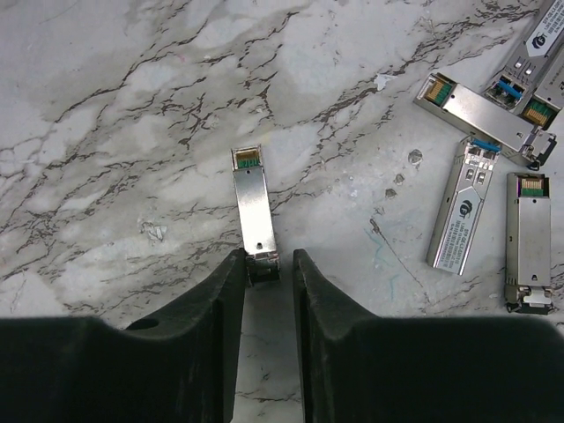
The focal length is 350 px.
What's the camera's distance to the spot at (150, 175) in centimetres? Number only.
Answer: 15.8
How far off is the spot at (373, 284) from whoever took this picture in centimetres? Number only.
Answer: 15.1
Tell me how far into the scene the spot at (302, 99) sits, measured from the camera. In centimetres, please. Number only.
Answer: 15.7
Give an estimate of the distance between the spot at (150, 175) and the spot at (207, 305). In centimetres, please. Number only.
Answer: 9.1
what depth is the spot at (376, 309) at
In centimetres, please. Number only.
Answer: 15.0
